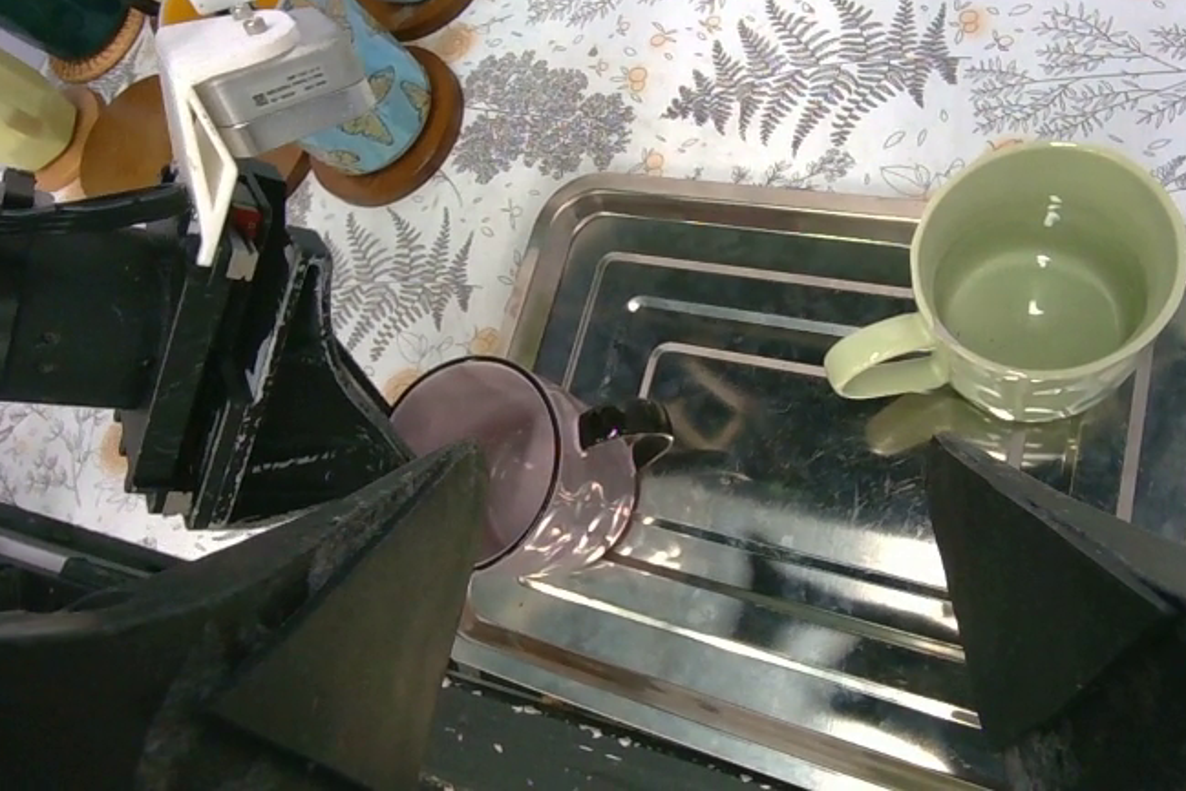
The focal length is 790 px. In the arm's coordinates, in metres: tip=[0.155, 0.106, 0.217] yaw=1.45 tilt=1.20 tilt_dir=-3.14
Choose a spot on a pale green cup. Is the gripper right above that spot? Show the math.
Pale green cup: at (1048, 243)
Where the gripper would land: (864, 542)
Error right in the picture ≈ 0.088 m
Error up in the picture ≈ 0.121 m
Picture right, in the arm's axes = (cos(yaw), sin(yaw)) = (cos(1.45), sin(1.45)) = (0.121, 0.993)
Picture up, in the arm's axes = (-sin(yaw), cos(yaw)) = (-0.993, 0.121)
Move = error right * picture right + error up * picture up = 0.088 * (0.121, 0.993) + 0.121 * (-0.993, 0.121) = (-0.110, 0.102) m
Target = tip + move = (0.155, 0.106) + (-0.110, 0.102) = (0.045, 0.208) m
Length of the move = sqrt((-0.110)^2 + 0.102^2) = 0.150 m
Lined up (within 0.02 m)? 0.150 >= 0.02, so no
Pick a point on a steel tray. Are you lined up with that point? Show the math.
Steel tray: at (751, 636)
Where the gripper would land: (864, 542)
Error right in the picture ≈ -0.051 m
Error up in the picture ≈ -0.038 m
Picture right, in the arm's axes = (cos(yaw), sin(yaw)) = (cos(1.45), sin(1.45)) = (0.121, 0.993)
Picture up, in the arm's axes = (-sin(yaw), cos(yaw)) = (-0.993, 0.121)
Move = error right * picture right + error up * picture up = -0.051 * (0.121, 0.993) + (-0.038) * (-0.993, 0.121) = (0.032, -0.055) m
Target = tip + move = (0.155, 0.106) + (0.032, -0.055) = (0.187, 0.051) m
Length of the move = sqrt(0.032^2 + (-0.055)^2) = 0.064 m
Lined up (within 0.02 m)? 0.064 >= 0.02, so no
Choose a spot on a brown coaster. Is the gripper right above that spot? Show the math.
Brown coaster: at (375, 189)
Where the gripper would land: (864, 542)
Error right in the picture ≈ -0.280 m
Error up in the picture ≈ 0.218 m
Picture right, in the arm's axes = (cos(yaw), sin(yaw)) = (cos(1.45), sin(1.45)) = (0.121, 0.993)
Picture up, in the arm's axes = (-sin(yaw), cos(yaw)) = (-0.993, 0.121)
Move = error right * picture right + error up * picture up = -0.280 * (0.121, 0.993) + 0.218 * (-0.993, 0.121) = (-0.250, -0.252) m
Target = tip + move = (0.155, 0.106) + (-0.250, -0.252) = (-0.095, -0.146) m
Length of the move = sqrt((-0.250)^2 + (-0.252)^2) = 0.355 m
Lined up (within 0.02 m)? 0.355 >= 0.02, so no
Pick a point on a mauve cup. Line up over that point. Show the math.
Mauve cup: at (569, 452)
Where the gripper would land: (864, 542)
Error right in the picture ≈ -0.100 m
Error up in the picture ≈ 0.031 m
Picture right, in the arm's axes = (cos(yaw), sin(yaw)) = (cos(1.45), sin(1.45)) = (0.121, 0.993)
Picture up, in the arm's axes = (-sin(yaw), cos(yaw)) = (-0.993, 0.121)
Move = error right * picture right + error up * picture up = -0.100 * (0.121, 0.993) + 0.031 * (-0.993, 0.121) = (-0.043, -0.096) m
Target = tip + move = (0.155, 0.106) + (-0.043, -0.096) = (0.112, 0.010) m
Length of the move = sqrt((-0.043)^2 + (-0.096)^2) = 0.105 m
Already lined up (within 0.02 m)? 0.105 >= 0.02, so no
